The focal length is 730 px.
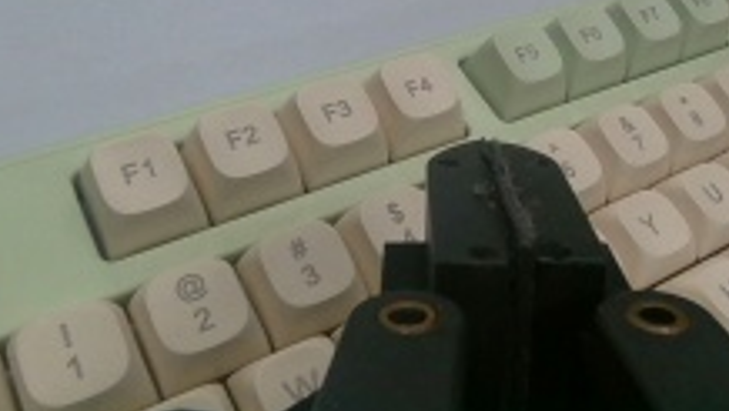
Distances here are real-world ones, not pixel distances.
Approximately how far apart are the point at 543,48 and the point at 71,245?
104 mm

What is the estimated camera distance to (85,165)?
127 millimetres

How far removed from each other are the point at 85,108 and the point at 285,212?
0.261 ft

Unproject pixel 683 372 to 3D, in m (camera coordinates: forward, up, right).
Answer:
(0.064, -0.015, 0.029)

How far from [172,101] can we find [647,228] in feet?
0.40

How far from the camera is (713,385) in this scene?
6.2 cm

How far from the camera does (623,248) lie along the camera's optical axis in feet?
0.44

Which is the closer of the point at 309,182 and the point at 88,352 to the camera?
the point at 88,352

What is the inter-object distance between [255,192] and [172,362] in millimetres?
35

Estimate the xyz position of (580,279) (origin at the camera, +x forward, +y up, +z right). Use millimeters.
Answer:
(76, -8, 23)

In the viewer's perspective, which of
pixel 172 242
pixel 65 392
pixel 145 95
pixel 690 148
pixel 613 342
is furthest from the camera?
pixel 145 95

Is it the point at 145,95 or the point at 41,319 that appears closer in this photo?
the point at 41,319

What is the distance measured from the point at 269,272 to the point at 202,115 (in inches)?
1.54

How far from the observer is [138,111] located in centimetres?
18.7

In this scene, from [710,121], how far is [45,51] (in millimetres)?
168

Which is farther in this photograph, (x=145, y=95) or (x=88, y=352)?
(x=145, y=95)

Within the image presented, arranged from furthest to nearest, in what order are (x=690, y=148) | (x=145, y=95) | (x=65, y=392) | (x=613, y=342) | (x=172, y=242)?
(x=145, y=95)
(x=690, y=148)
(x=172, y=242)
(x=65, y=392)
(x=613, y=342)

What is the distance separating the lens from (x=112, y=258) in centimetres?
12.7

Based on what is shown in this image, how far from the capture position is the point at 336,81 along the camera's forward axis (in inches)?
5.62

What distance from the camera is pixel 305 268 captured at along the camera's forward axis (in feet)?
0.40

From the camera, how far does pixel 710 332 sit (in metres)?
0.07

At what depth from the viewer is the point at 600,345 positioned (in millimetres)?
71

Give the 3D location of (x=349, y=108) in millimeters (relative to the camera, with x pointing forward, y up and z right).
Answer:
(140, 19, -3)
